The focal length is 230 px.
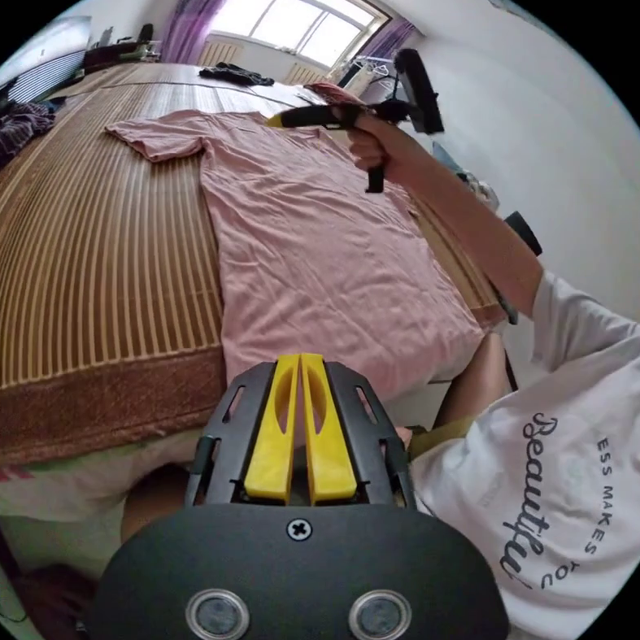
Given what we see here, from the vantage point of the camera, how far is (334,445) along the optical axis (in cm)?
7.1

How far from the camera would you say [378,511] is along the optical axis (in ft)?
0.145

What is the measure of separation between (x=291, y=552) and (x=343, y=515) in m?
0.016

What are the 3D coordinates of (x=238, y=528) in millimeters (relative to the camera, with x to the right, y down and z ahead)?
(-19, 49, 37)

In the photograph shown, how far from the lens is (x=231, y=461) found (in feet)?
0.198

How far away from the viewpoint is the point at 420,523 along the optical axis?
0.041 m

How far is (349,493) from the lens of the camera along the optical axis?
0.056 m

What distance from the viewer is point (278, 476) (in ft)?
0.192

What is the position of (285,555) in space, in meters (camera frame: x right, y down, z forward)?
(-0.006, 0.052, 0.033)

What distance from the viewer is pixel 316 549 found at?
0.035m

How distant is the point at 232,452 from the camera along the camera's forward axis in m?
0.063

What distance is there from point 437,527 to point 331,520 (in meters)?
0.030

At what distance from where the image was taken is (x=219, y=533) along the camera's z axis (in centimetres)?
3.5

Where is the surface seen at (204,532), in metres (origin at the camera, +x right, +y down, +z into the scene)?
(-0.027, 0.050, 0.034)
